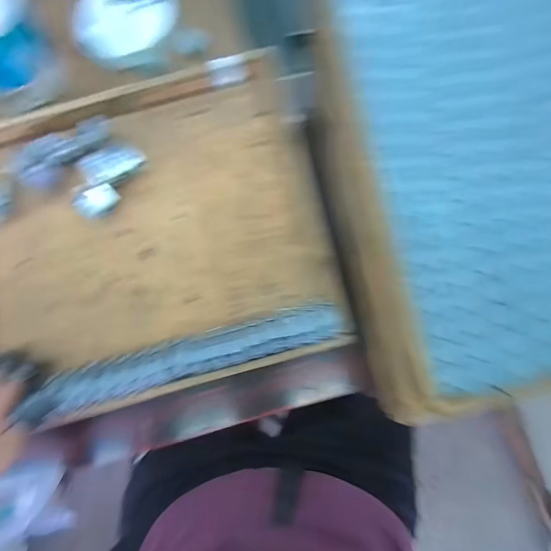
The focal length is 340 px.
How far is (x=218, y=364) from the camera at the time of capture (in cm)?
40.6

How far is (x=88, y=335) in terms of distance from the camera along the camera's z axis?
447 mm

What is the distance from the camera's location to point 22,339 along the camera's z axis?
0.460 m

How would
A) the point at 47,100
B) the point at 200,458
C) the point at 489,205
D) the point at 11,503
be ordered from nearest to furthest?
the point at 489,205 < the point at 200,458 < the point at 47,100 < the point at 11,503

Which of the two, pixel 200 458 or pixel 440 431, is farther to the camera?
pixel 440 431

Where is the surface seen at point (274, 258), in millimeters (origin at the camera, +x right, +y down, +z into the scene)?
(-4, -21, 478)

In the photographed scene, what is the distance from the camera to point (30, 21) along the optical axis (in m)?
0.434

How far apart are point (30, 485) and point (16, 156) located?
2.611 ft

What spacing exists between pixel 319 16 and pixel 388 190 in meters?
0.206

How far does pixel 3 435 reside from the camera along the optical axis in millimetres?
343

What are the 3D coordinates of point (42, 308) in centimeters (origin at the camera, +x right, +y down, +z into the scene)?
(-33.6, 4.9, 46.2)

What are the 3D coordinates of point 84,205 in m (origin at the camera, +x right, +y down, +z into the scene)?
(-0.255, -0.090, 0.448)

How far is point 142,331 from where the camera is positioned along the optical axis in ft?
1.498

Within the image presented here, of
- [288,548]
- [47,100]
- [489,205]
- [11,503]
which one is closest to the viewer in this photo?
[288,548]

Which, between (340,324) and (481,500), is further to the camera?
(481,500)

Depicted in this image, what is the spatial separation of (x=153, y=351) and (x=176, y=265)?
0.409 feet

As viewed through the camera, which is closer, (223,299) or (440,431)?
(223,299)

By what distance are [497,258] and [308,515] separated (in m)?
0.316

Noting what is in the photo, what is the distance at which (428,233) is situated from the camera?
35.3cm

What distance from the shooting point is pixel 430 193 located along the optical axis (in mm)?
361

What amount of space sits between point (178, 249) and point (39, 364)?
0.244 m

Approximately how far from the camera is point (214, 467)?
16.70 inches

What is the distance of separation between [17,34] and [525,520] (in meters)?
1.576
